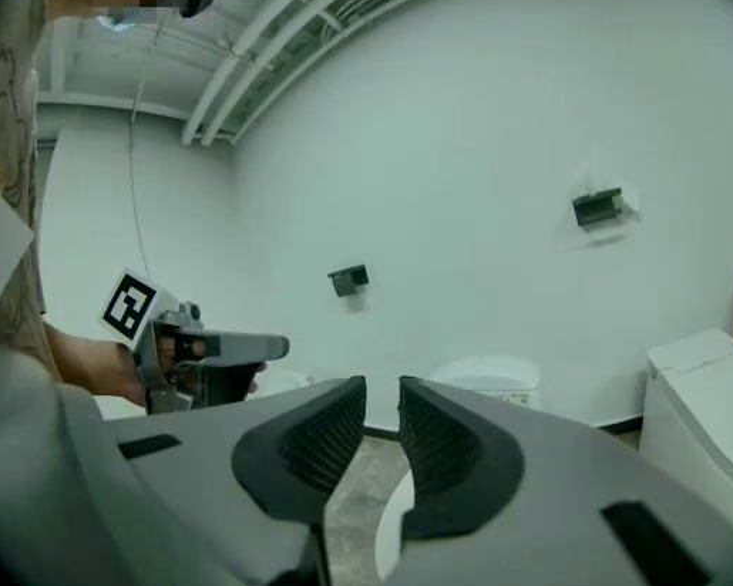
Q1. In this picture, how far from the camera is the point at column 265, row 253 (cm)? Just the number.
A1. 159.2

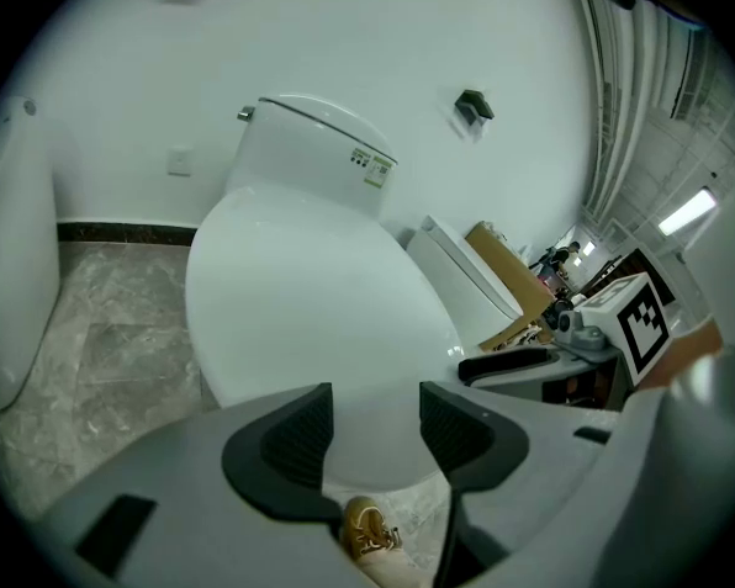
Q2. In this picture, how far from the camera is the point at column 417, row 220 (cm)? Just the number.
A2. 106.2

